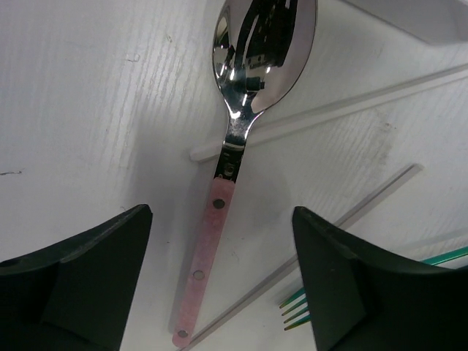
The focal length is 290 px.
fingers to the spoon how far
Estimated at 0.085 m.

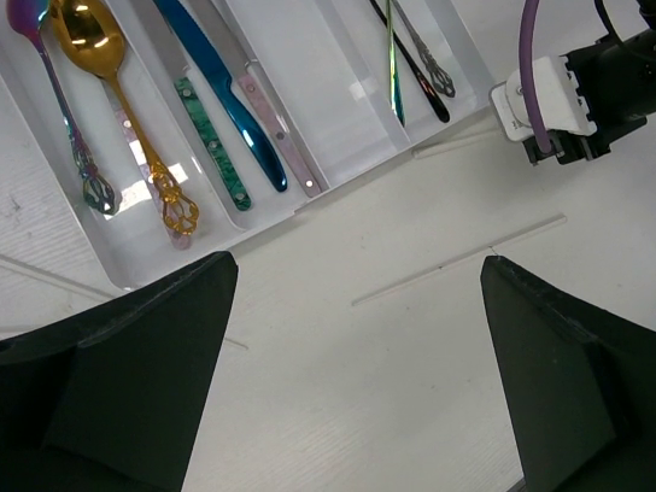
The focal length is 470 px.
fingers to the pink-handled knife near x=306, y=173 how far
Estimated at 0.257 m.

